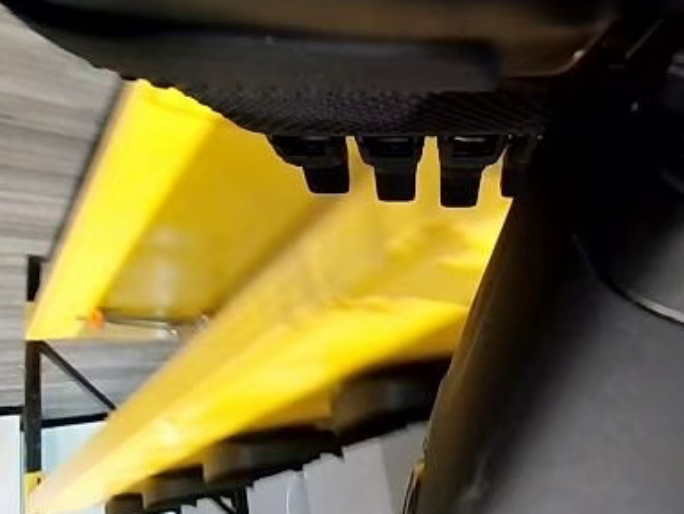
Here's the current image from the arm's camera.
1. What's the range from the camera to the point at x=0, y=258? In metres, please. Round it. Format: JSON
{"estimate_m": 1.27}
2. What's the range from the camera to the point at x=591, y=339? In metres, please. Round it. Format: JSON
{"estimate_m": 0.06}
3. What's the range from the camera to the point at x=572, y=376? In metres, please. Round it. Format: JSON
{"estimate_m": 0.07}
4. What's the range from the camera to the point at x=333, y=291? In metres, please. Round it. Format: JSON
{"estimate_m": 0.31}
5. What's the range from the camera to the point at x=581, y=387? In metres, please. Round it. Format: JSON
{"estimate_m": 0.07}
6. What's the range from the camera to the point at x=640, y=246? In metres, please. Round it. Format: JSON
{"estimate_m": 0.06}
7. Guess how far the point at x=491, y=509 is from the lens. In metres, please. Round it. Format: JSON
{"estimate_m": 0.09}
